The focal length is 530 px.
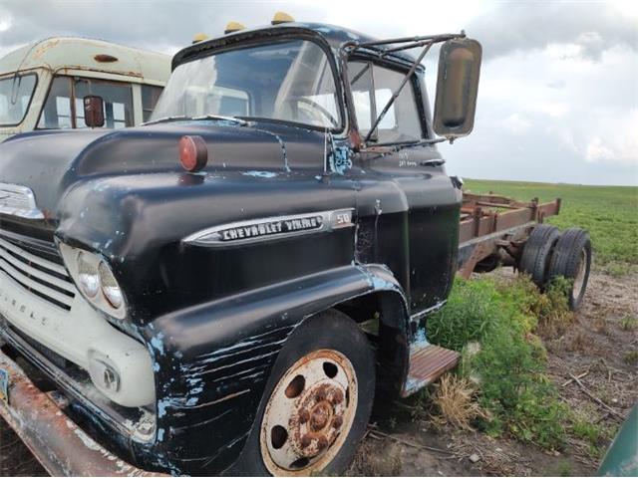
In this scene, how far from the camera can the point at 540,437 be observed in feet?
10.4

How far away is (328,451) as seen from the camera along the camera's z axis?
2566 millimetres

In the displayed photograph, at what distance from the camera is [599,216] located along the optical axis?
2102cm

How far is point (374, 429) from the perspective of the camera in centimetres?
318

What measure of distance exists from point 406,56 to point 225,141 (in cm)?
163

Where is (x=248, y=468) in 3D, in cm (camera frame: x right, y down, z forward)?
(-29, 96, 220)

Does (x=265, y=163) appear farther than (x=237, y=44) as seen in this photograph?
No

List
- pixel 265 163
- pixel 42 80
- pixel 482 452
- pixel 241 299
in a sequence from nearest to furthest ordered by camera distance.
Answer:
pixel 241 299, pixel 265 163, pixel 482 452, pixel 42 80

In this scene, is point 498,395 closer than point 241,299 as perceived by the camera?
No

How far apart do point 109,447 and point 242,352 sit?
73 cm

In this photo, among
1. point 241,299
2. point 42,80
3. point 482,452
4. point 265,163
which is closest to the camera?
point 241,299

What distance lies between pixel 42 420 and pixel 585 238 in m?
5.85

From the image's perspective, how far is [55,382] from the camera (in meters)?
2.34

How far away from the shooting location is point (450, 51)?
8.61 feet

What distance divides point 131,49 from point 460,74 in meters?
7.02

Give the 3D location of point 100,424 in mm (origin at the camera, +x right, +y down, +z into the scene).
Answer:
(-872, 741, 2104)

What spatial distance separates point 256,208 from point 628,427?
1661 mm

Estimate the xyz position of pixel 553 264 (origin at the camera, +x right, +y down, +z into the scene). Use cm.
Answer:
(260, 28, 585)

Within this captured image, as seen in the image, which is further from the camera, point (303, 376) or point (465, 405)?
point (465, 405)

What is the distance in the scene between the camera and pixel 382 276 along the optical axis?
262cm

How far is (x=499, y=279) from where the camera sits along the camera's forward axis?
761cm

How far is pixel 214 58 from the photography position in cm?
336

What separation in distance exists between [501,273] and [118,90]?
6.53 metres
